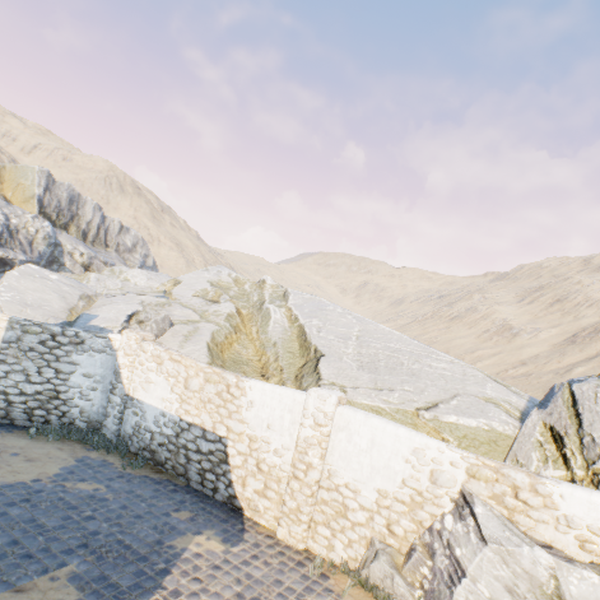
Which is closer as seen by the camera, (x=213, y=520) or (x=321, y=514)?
(x=321, y=514)

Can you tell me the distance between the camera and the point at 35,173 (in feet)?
101

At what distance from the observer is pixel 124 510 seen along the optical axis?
8.45m

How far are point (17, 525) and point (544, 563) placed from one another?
8838 millimetres

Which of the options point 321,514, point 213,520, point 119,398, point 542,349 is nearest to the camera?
point 321,514

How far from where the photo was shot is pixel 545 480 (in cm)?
605

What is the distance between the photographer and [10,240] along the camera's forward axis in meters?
23.9

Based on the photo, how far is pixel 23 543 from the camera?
22.8ft

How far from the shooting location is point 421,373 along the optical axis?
1202cm

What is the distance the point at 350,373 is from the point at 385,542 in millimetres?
5467

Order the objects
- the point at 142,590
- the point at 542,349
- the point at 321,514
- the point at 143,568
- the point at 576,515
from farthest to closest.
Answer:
the point at 542,349 > the point at 321,514 > the point at 143,568 > the point at 142,590 > the point at 576,515

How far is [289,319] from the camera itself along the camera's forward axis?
16880 millimetres

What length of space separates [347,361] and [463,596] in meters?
7.70

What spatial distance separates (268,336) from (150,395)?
5.58 metres

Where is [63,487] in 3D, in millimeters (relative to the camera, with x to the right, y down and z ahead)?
(-5057, 4081, 8971)

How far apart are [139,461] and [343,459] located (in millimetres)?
5587

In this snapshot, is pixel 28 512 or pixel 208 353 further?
pixel 208 353

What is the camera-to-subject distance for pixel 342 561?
7.63 metres

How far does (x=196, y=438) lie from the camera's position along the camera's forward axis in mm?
10173

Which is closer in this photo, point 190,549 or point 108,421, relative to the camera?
point 190,549

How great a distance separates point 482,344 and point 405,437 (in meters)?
60.0

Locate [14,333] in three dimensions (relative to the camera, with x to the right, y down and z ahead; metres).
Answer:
(-7.86, 1.01, 12.05)

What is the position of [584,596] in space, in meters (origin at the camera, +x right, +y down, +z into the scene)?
(4.05, 4.24, 5.16)
